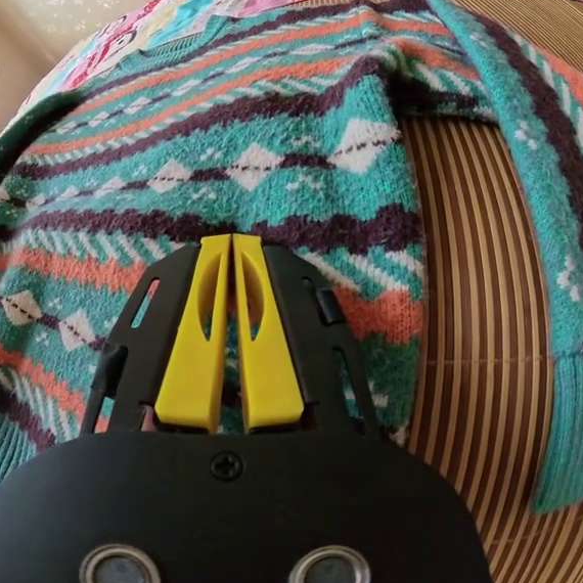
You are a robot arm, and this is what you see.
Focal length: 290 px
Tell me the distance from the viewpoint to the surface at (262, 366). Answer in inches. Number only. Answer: 2.9
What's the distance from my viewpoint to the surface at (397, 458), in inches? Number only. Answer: 2.2
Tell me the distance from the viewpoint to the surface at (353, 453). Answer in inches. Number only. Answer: 2.2
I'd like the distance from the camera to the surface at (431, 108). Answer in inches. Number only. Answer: 7.6
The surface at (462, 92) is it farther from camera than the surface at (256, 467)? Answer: Yes
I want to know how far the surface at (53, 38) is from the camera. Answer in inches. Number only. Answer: 35.1
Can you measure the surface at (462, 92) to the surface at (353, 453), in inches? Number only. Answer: 10.2
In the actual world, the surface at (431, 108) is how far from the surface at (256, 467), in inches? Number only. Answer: 10.2
